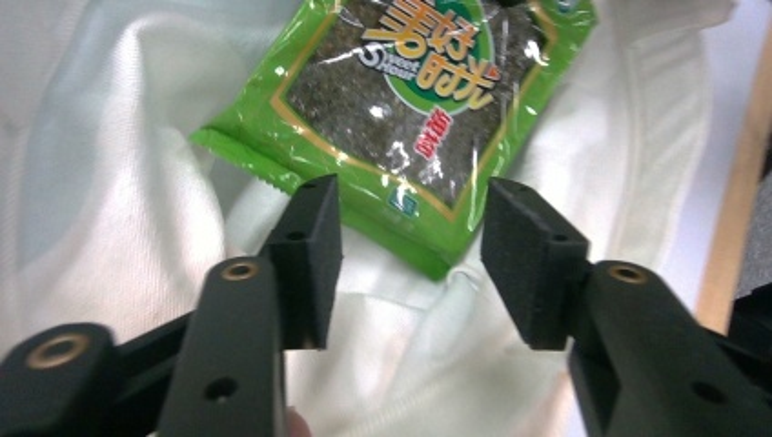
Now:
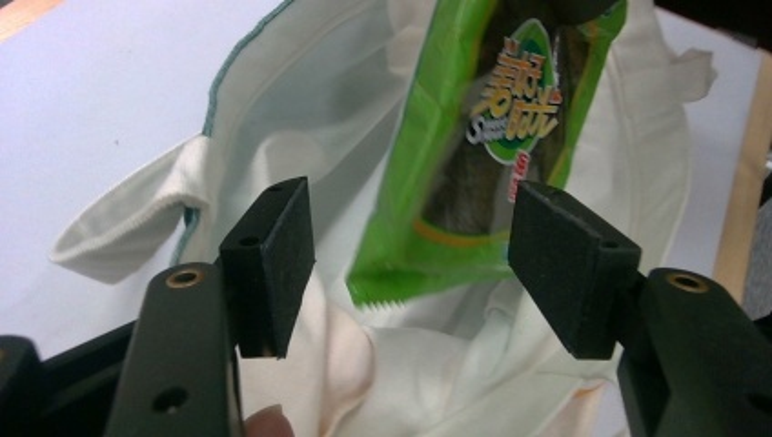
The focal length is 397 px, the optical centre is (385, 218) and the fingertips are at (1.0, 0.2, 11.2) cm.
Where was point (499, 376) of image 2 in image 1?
[457, 355]
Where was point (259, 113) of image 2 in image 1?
out of view
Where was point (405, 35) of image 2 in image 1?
out of view
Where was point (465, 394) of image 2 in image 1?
[412, 377]
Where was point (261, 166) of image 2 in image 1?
[128, 55]
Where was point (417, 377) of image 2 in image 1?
[353, 355]
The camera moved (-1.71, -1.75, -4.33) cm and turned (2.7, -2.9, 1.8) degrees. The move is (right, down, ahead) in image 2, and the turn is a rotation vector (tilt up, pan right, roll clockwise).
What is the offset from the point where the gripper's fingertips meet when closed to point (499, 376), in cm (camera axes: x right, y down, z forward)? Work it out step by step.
In image 1: (457, 355)
Lens distortion: small
With the camera's turn undone = (457, 355) rotated by (-2.7, 2.9, -1.8) degrees = (484, 375)
Parallax in x = 484 - 499 = -15 px
Pixels from centre = 484 - 385 = 99 px
Depth = (focal length · move right - pixels from centre · move ahead) / parallax = (397 · (-1.71) - 99 · (-4.33)) / (-15) = (-678.87 - (-428.67)) / (-15) = -250.2 / (-15) = 16.7 cm
Right of the camera = (x - centre x) · depth / focal length = (499 - 385) · 16.7 / 397 = 4.8 cm
Down from the camera = (y - centre y) · depth / focal length = (376 - 218) · 16.7 / 397 = 6.6 cm
Offset = (right, down, depth) - fingertips = (4.8, 6.6, 16.7) - (1.0, 0.2, 11.2) = (3.8, 6.4, 5.5) cm
Would closing now pinch that exact spot? no
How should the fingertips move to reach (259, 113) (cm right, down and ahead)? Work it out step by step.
In image 1: out of view, so can't triangulate
Estimated depth ≈ 16.5 cm
Right of the camera = (x - centre x) · depth / focal length = (259 - 385) · 16.5 / 397 = -5.2 cm
Down from the camera = (y - centre y) · depth / focal length = (113 - 218) · 16.5 / 397 = -4.4 cm
Offset = (right, down, depth) - fingertips = (-5.2, -4.4, 16.5) - (1.0, 0.2, 11.2) = (-6.2, -4.6, 5.3) cm
Would closing now pinch that exact spot? no
